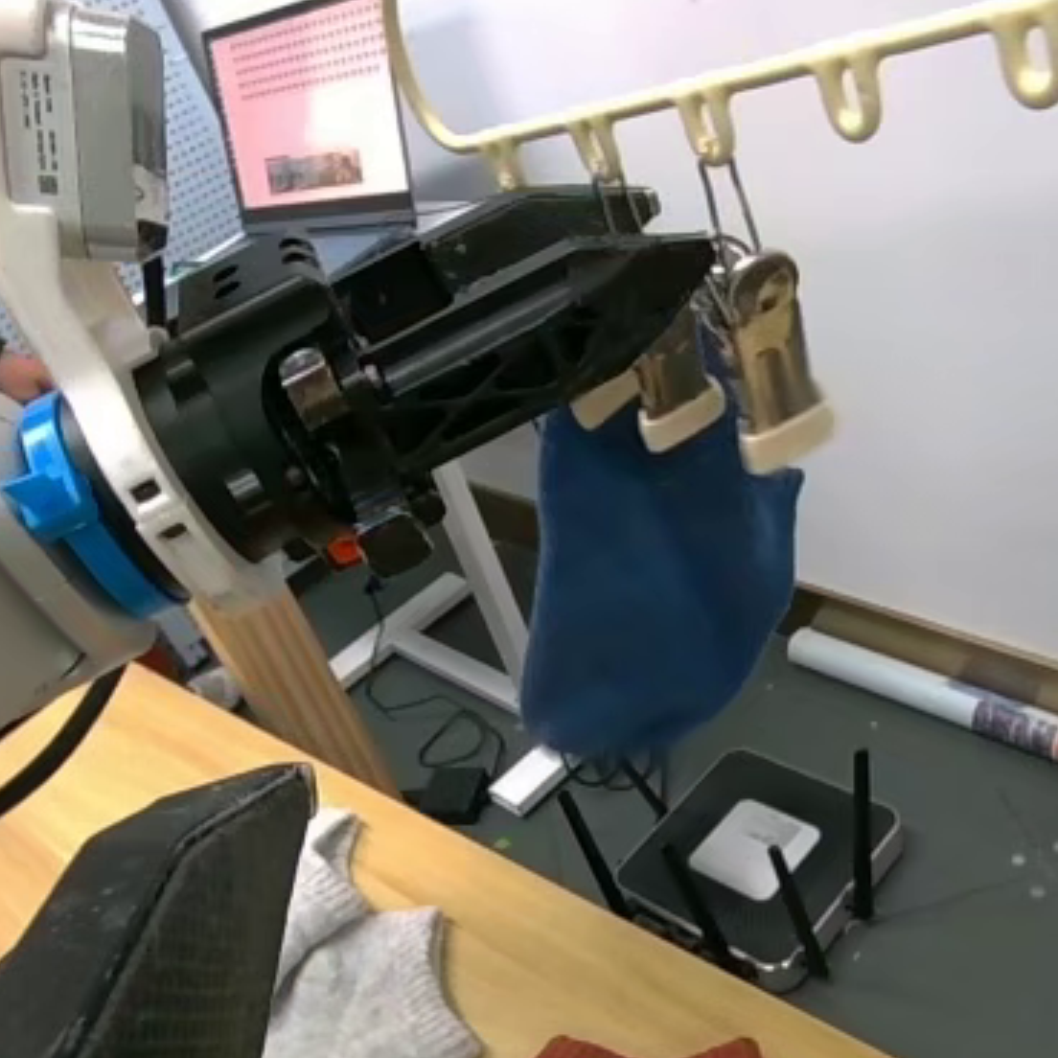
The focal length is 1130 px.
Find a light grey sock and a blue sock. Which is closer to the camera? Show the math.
Light grey sock: at (363, 1036), depth ≈ 36.9 cm
Blue sock: at (665, 590), depth ≈ 30.1 cm
Comparison: 30.1 < 36.9
Answer: blue sock
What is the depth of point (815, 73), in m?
0.178
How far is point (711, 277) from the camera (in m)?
0.212
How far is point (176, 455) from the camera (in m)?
0.208
